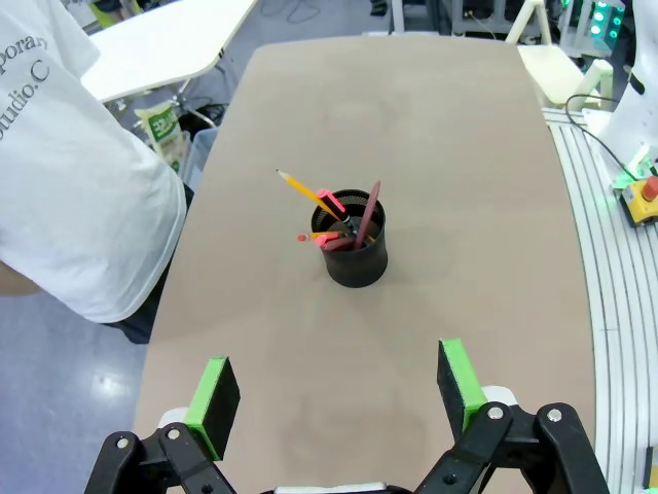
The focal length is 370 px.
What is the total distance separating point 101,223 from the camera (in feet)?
1.71

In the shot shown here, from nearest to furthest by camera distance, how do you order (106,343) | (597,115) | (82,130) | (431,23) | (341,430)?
(341,430) < (82,130) < (597,115) < (106,343) < (431,23)

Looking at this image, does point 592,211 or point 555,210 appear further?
point 592,211

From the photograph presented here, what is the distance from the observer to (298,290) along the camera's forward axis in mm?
491

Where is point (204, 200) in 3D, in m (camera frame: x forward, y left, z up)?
(0.587, 0.211, 0.092)

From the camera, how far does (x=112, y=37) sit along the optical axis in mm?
1085

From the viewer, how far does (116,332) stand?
1.56m

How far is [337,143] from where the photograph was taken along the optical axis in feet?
1.95

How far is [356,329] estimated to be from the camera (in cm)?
45.5

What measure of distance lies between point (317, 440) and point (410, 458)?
11.0 cm

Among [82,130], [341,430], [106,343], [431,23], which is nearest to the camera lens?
[341,430]

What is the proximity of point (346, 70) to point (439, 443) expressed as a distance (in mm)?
665

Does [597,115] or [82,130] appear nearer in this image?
[82,130]

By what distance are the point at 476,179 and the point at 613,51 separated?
2.73 m

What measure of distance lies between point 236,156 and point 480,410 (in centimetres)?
60.3

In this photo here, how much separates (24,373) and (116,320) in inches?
67.92

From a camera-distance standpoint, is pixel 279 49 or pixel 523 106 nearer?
pixel 523 106

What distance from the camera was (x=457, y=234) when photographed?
49.0 cm

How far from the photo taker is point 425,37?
2.322 feet

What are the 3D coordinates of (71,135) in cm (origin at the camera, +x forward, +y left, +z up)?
(44.3, 39.1, 18.1)

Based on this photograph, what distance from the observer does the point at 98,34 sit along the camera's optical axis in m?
1.16

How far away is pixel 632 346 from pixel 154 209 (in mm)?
890

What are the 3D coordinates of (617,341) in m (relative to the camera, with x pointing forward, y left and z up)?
(0.497, -0.488, -0.145)
